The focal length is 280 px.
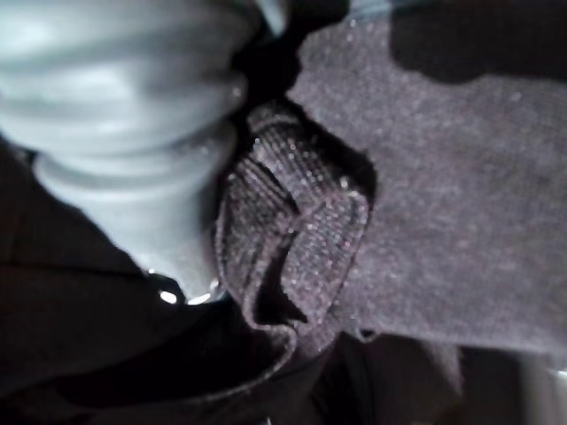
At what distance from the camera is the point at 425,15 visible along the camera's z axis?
0.200 feet

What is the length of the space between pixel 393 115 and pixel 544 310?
0.06m

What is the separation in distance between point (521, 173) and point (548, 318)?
0.03 metres

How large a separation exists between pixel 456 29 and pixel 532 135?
2.8 centimetres

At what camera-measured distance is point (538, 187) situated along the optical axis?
61mm

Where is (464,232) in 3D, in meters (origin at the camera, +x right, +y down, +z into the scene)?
(0.050, 0.002, 0.072)

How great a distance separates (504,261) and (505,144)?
0.03 m

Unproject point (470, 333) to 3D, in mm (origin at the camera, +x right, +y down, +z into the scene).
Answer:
(51, 27, 71)

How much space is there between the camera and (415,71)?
0.06m

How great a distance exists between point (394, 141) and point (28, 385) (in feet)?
0.43

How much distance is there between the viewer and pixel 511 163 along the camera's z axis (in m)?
0.06

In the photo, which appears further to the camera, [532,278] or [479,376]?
[479,376]

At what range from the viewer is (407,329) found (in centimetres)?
7.7

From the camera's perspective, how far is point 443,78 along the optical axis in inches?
2.49

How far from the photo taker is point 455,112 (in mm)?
63

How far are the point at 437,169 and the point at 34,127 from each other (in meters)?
0.10

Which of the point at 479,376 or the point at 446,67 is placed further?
the point at 479,376

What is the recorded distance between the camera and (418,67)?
0.06m

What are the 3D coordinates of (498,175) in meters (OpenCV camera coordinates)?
(0.053, -0.012, 0.065)

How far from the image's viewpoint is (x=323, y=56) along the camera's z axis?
6.9 centimetres

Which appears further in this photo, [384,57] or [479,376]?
[479,376]
